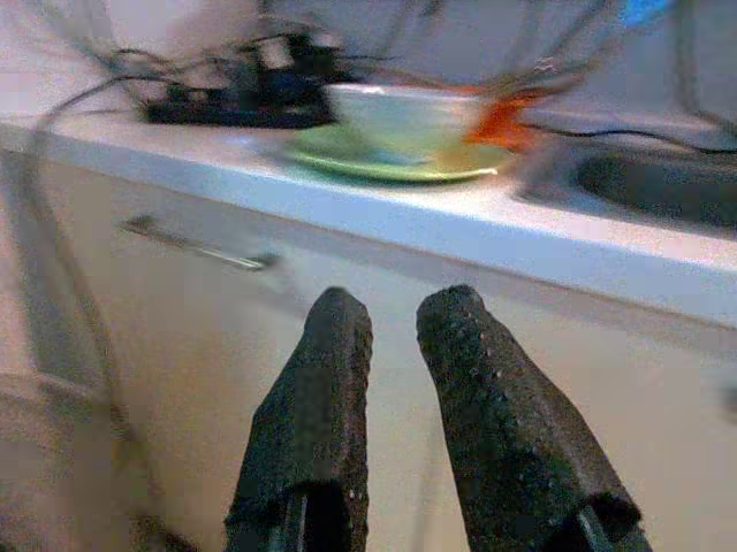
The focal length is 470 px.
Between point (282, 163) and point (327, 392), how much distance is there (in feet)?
1.29

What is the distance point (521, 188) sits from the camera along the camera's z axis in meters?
0.41

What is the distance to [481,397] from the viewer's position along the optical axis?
6.9 centimetres

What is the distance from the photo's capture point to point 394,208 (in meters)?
0.34

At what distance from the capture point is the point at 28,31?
22.92 inches

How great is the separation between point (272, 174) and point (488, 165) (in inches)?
7.64

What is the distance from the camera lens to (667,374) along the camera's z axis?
0.974ft

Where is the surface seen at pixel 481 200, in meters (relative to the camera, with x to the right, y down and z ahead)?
(0.091, -0.054, 0.363)

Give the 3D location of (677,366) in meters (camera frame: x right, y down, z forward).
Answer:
(0.198, 0.062, 0.291)

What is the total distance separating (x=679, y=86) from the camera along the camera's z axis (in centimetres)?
65.1

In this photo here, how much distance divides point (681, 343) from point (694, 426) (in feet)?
0.21

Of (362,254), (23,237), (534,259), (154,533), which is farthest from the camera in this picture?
(154,533)

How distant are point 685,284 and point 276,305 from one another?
1.109ft

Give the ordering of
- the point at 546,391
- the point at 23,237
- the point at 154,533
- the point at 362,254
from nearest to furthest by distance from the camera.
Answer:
the point at 546,391
the point at 362,254
the point at 23,237
the point at 154,533

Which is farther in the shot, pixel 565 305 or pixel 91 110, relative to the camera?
pixel 91 110

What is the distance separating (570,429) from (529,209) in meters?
0.30

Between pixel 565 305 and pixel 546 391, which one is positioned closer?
pixel 546 391

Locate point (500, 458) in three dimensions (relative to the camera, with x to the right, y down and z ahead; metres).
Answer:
(0.018, 0.026, 0.063)

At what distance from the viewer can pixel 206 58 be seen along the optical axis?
0.83 metres

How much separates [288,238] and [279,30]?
2.063 ft

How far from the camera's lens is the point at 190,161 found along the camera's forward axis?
0.43 metres

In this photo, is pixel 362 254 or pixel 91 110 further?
pixel 91 110

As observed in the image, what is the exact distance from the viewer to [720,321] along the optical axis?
262 millimetres
